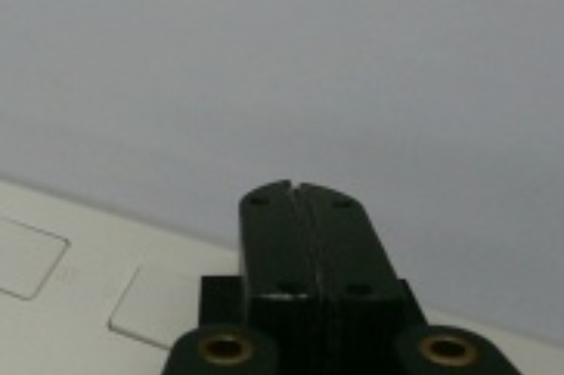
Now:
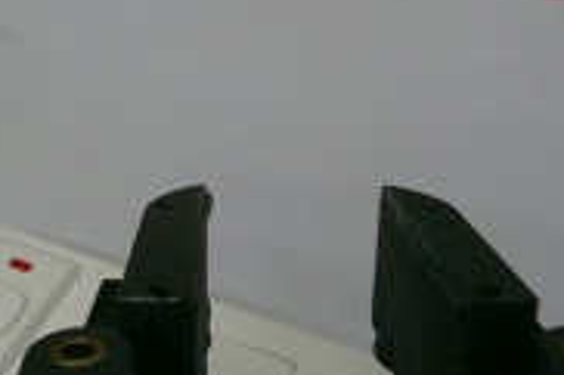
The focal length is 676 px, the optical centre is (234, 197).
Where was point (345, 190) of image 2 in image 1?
[183, 70]
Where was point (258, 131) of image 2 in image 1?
[95, 12]
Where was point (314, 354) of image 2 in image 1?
[93, 230]
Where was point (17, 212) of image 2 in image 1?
out of view
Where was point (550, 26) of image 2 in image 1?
out of view
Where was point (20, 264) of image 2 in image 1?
out of view
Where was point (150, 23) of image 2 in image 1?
out of view
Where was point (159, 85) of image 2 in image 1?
out of view
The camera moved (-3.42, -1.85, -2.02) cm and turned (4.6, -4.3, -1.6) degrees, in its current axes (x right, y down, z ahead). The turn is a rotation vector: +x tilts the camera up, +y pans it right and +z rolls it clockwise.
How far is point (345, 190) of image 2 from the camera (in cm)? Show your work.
In image 1: (183, 70)
Lens distortion: small
Corrected for the turn = (183, 70) rotated by (-4.6, 4.3, 1.6) degrees = (237, 125)
Parallax in x = 237 - 345 = -108 px
Pixels from centre = 237 - 234 = 3 px
Depth = (focal length · move right - pixels from centre · move ahead) / parallax = (676 · (-3.42) - 3 · (-2.02)) / (-108) = (-2311.92 - (-6.06)) / (-108) = -2305.86 / (-108) = 21.4 cm
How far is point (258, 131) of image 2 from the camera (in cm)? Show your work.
In image 1: (95, 12)
Lens distortion: small
Corrected for the turn = (95, 12) rotated by (-4.6, 4.3, 1.6) degrees = (154, 68)
Parallax in x = 154 - 258 = -104 px
Pixels from centre = 154 - 234 = -80 px
Depth = (focal length · move right - pixels from centre · move ahead) / parallax = (676 · (-3.42) - (-80) · (-2.02)) / (-104) = (-2311.92 - 161.6) / (-104) = -2473.52 / (-104) = 23.8 cm
